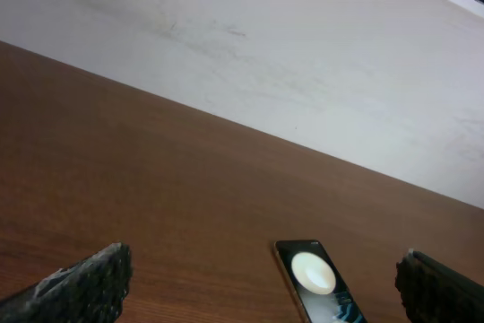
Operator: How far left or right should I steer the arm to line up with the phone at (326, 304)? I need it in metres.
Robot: Best guess: 0.060 metres to the right.
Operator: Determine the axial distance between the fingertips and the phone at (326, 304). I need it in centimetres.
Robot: Roughly 13.7 centimetres ahead of the tips.
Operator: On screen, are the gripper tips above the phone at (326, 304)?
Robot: Yes.
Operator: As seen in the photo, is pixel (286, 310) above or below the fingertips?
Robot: Pixel (286, 310) appears below the fingertips in the photo.
